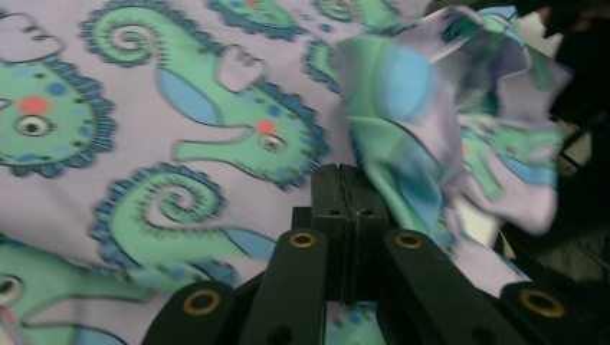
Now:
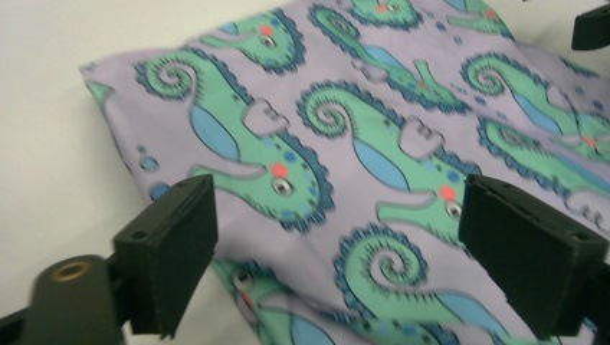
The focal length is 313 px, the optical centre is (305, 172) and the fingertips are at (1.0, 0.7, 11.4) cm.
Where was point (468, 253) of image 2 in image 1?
[281, 185]
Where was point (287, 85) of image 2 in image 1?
[69, 0]
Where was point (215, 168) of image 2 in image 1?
out of view
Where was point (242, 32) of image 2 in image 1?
out of view
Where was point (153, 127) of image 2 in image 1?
out of view
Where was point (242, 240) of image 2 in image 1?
out of view
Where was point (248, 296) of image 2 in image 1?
[10, 313]
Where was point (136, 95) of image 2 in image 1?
out of view
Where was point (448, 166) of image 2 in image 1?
[269, 98]
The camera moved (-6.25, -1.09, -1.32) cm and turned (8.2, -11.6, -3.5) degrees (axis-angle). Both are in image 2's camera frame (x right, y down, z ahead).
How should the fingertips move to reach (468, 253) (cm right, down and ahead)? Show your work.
In image 1: (281, 185)
Lens distortion: small
Without the rotation = (281, 185) rotated by (-8.2, 11.6, 3.5) degrees = (343, 231)
Disparity in x = 343 - 468 = -125 px
Pixels from centre = 343 - 305 = 38 px
Depth = (focal length * move right - pixels from centre * move ahead) / disparity = (313 * (-6.25) - 38 * (-1.32)) / (-125) = (-1956.25 - (-50.16)) / (-125) = -1906.09 / (-125) = 15.2 cm
Right of the camera = (x - centre x) * depth / focal length = (468 - 305) * 15.2 / 313 = 7.9 cm
Down from the camera = (y - centre y) * depth / focal length = (253 - 172) * 15.2 / 313 = 3.9 cm
Offset = (right, down, depth) - fingertips = (7.9, 3.9, 15.2) - (1.0, 0.7, 11.4) = (6.9, 3.2, 3.8) cm
Between the fingers? no
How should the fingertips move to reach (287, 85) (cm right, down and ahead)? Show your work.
In image 1: (69, 0)
Lens distortion: small
Without the rotation = (69, 0) rotated by (-8.2, 11.6, 3.5) degrees = (174, 60)
Disparity in x = 174 - 287 = -113 px
Pixels from centre = 174 - 305 = -131 px
Depth = (focal length * move right - pixels from centre * move ahead) / disparity = (313 * (-6.25) - (-131) * (-1.32)) / (-113) = (-1956.25 - 172.92) / (-113) = -2129.17 / (-113) = 18.8 cm
Right of the camera = (x - centre x) * depth / focal length = (287 - 305) * 18.8 / 313 = -1.1 cm
Down from the camera = (y - centre y) * depth / focal length = (85 - 172) * 18.8 / 313 = -5.2 cm
Offset = (right, down, depth) - fingertips = (-1.1, -5.2, 18.8) - (1.0, 0.7, 11.4) = (-2.1, -5.9, 7.4) cm
Between the fingers? no
